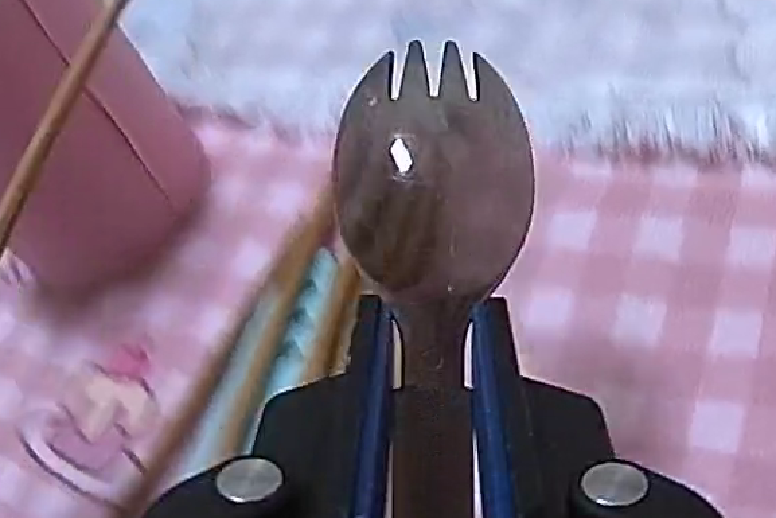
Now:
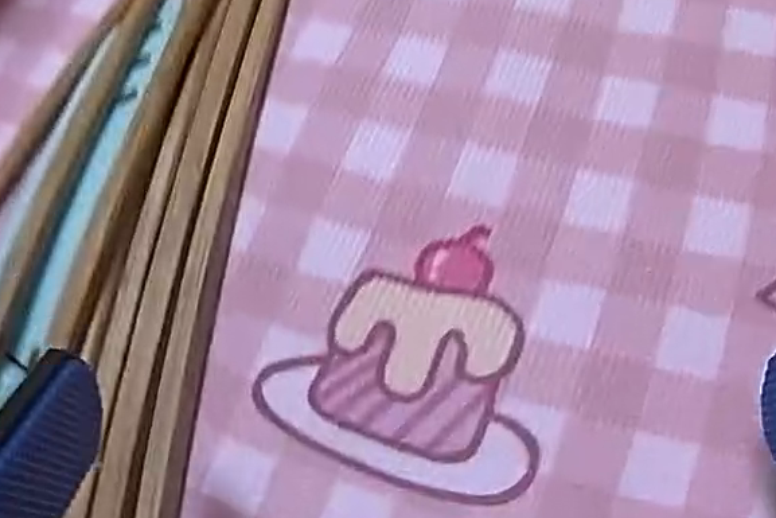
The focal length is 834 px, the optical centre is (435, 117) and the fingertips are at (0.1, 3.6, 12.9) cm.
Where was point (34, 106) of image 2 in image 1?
[202, 359]
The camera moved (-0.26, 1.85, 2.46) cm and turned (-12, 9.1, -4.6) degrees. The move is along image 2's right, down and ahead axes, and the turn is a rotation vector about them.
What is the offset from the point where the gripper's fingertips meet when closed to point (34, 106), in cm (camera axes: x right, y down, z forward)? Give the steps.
In image 1: (202, 359)
Lens distortion: too large to triangulate
Depth by eye ≈ 20.0 cm
Right of the camera ≈ -10.5 cm
Down from the camera ≈ -0.3 cm
Offset = (right, down, depth) - fingertips = (-10.5, -0.3, 20.0) - (0.1, 3.6, 12.9) = (-10.6, -3.9, 7.1) cm
Between the fingers? no
